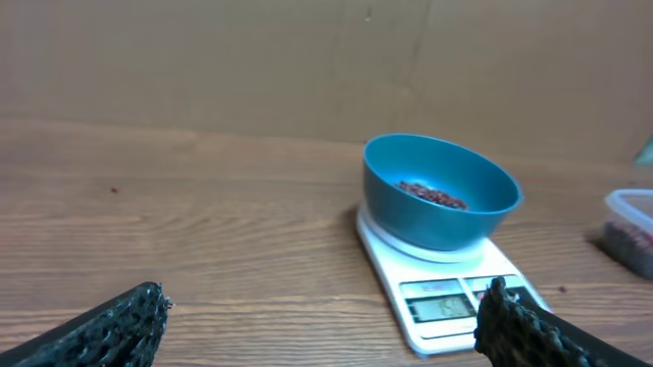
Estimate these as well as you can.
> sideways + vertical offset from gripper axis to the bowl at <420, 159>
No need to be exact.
Shift 12 centimeters right and 9 centimeters down.
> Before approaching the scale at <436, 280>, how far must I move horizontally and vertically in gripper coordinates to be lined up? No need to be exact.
Shift 11 centimeters right and 15 centimeters down.
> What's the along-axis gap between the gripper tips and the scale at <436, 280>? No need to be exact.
The scale at <436, 280> is 18 centimeters ahead.
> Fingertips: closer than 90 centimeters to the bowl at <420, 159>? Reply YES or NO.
YES.
